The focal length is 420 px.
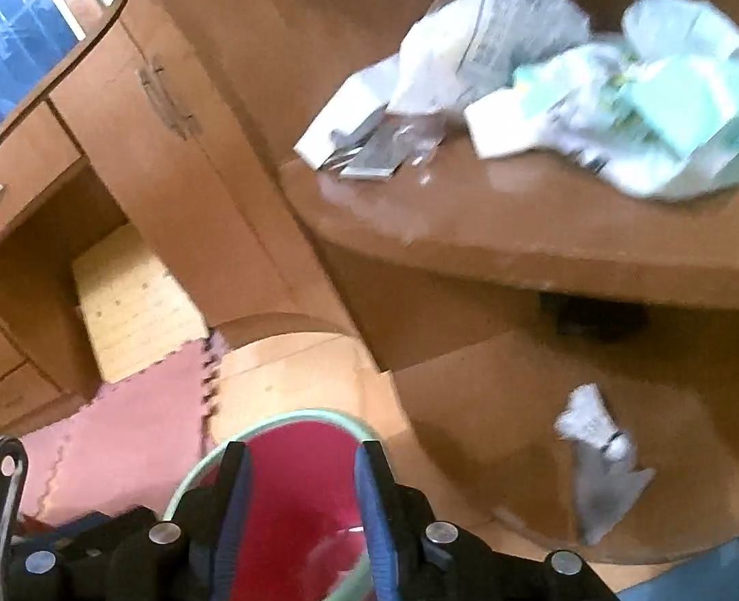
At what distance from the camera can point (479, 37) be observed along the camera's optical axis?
209mm

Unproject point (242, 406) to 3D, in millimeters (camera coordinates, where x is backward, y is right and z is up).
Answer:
(-870, -276, -230)

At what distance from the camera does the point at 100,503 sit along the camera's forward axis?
757 mm

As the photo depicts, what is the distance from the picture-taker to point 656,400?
0.416 meters

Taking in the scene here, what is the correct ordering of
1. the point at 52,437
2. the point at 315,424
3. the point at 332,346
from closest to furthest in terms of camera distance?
the point at 315,424, the point at 332,346, the point at 52,437

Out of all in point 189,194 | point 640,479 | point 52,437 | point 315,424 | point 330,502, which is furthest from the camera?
point 52,437

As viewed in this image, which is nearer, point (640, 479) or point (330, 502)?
point (640, 479)

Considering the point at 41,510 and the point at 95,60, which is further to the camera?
the point at 41,510

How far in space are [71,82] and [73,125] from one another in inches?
3.84

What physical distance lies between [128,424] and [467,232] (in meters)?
1.082

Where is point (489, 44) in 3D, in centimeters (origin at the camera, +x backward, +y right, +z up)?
(-21.4, 7.7, 15.5)

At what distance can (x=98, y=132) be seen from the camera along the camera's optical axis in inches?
25.64

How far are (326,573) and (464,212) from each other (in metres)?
0.524

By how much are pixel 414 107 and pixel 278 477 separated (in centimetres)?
43.5

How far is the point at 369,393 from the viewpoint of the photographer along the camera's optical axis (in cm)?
77.0

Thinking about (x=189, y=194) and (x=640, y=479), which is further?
(x=189, y=194)

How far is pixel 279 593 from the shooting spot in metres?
0.453

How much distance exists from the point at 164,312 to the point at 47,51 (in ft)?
3.682

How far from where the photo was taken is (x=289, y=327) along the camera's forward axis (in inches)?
39.27

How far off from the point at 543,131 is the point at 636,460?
1.119 ft

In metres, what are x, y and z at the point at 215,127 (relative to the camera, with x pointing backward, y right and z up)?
(-0.589, -0.230, 0.277)

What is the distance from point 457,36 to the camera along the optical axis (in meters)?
0.211

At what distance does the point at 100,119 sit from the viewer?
24.83 inches
